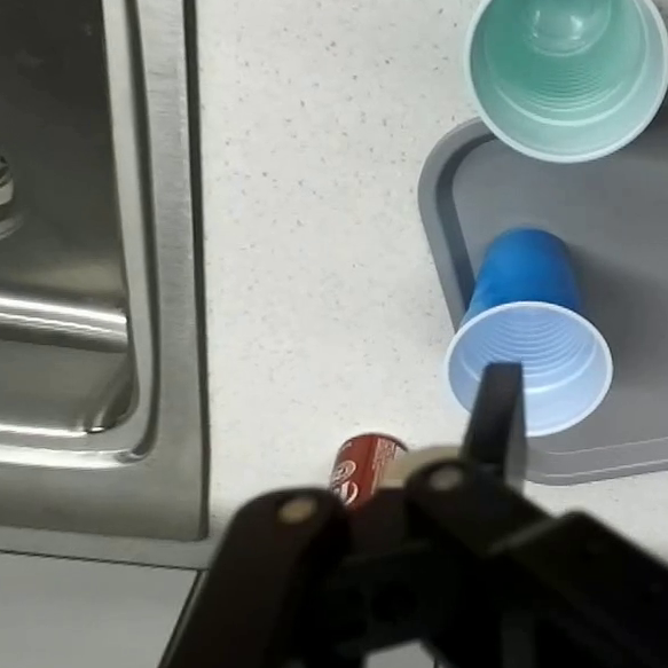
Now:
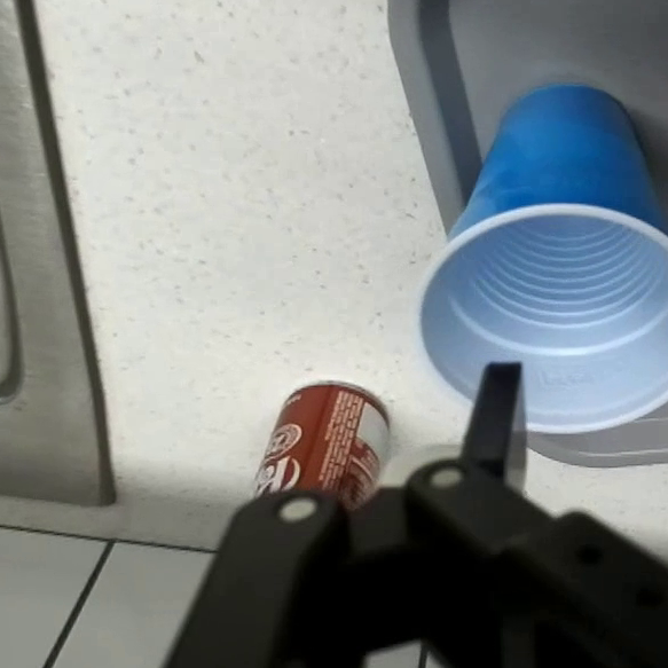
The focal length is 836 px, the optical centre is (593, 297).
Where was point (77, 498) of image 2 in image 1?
[180, 536]
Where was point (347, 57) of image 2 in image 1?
[391, 219]
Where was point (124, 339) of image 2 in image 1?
[230, 409]
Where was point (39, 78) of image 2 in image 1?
[198, 240]
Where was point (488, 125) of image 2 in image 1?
[478, 255]
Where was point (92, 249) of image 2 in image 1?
[216, 346]
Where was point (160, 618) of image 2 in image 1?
hidden
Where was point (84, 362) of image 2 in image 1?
[200, 427]
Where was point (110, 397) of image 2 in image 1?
[214, 452]
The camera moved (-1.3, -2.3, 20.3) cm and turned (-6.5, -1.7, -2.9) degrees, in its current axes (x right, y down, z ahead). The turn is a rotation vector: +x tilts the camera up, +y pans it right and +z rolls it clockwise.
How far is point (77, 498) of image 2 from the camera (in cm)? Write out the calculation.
Match in image 1: (180, 536)
Lens distortion: small
With the camera's turn undone = (180, 536) rotated by (6.5, 1.7, 2.9) degrees = (211, 414)
Disparity in x = 211 − 77 = 134 px
Pixels from centre = 211 − 593 = -382 px
Depth = (focal length × move right − pixels from centre × move ahead) ÷ disparity = (836 × (-1.3) − (-382) × 20.3) ÷ 134 = (-1086.8 − (-7754.6)) ÷ 134 = 6667.8 ÷ 134 = 49.8 cm
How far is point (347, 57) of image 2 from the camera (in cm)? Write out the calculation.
Match in image 1: (391, 219)
Lens distortion: small
With the camera's turn undone = (391, 219) rotated by (6.5, 1.7, 2.9) degrees = (420, 113)
Disparity in x = 420 − 347 = 73 px
Pixels from centre = 420 − 593 = -173 px
Depth = (focal length × move right − pixels from centre × move ahead) ÷ disparity = (836 × (-1.3) − (-173) × 20.3) ÷ 73 = (-1086.8 − (-3511.9)) ÷ 73 = 2425.1 ÷ 73 = 33.2 cm
